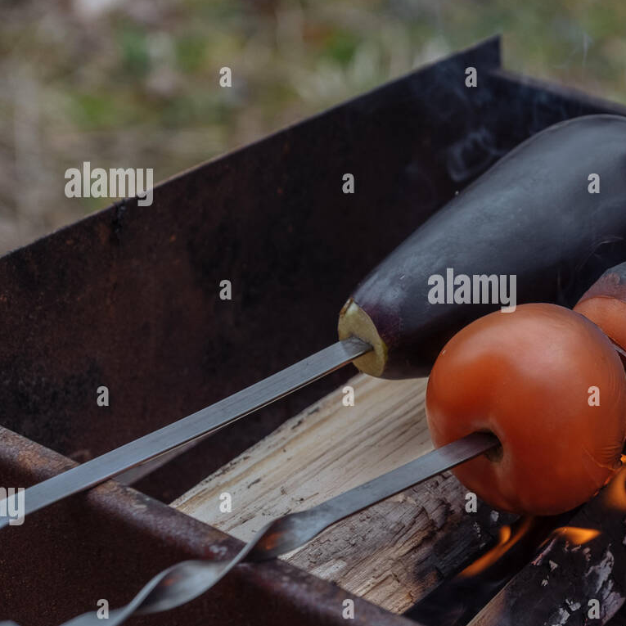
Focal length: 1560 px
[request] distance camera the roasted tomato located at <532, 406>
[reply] 51.9 cm
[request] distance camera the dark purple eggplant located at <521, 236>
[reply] 61.0 cm
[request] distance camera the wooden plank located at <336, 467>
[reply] 63.6 cm
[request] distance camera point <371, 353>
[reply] 59.3 cm
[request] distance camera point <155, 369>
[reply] 67.0 cm
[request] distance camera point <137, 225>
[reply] 64.4 cm
